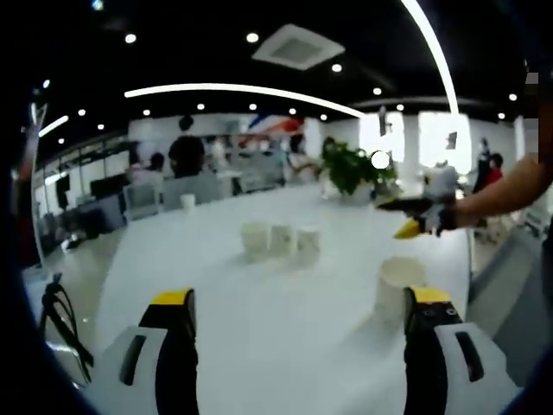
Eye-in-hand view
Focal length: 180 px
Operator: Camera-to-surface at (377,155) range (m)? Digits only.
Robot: 0.789
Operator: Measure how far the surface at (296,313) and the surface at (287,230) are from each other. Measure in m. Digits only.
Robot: 0.204
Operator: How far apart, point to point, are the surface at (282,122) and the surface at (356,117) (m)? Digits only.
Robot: 2.644
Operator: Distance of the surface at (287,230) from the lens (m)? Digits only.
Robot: 0.431
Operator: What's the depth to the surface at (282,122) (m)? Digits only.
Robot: 5.838
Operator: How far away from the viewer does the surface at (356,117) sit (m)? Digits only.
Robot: 5.684
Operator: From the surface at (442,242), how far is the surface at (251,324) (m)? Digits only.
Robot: 0.575
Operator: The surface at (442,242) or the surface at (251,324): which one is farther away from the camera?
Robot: surface at (442,242)
